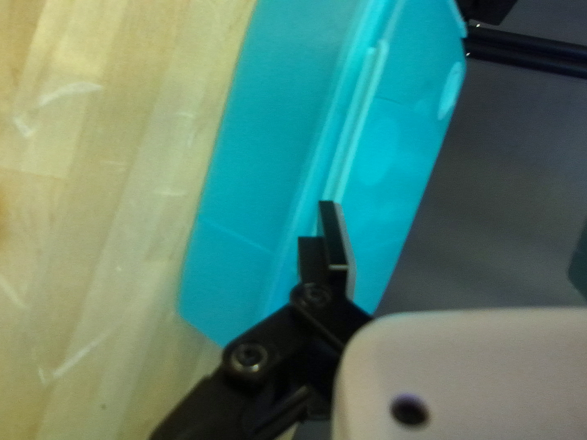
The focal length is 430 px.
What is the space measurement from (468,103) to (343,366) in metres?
0.711

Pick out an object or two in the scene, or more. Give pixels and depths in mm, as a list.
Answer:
- dark curtain (506, 188): 680 mm

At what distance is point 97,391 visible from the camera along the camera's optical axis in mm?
232

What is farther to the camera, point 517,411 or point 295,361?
point 295,361

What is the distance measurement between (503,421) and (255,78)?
19.4 cm

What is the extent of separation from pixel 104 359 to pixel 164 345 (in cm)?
4.4

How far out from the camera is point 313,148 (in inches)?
7.98

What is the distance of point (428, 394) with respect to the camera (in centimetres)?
7.3

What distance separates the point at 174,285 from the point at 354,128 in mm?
139

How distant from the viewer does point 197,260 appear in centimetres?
24.8

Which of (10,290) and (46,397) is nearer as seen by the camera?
(10,290)

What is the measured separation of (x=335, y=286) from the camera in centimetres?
12.0

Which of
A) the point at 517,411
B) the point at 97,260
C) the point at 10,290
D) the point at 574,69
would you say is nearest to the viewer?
the point at 517,411

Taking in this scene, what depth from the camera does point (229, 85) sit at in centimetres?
22.7

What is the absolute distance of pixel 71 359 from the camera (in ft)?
0.681

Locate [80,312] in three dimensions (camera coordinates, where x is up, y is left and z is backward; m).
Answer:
(-0.044, 0.100, -0.201)

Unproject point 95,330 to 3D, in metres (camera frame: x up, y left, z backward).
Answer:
(-0.055, 0.099, -0.213)

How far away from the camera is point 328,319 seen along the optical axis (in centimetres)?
10.5
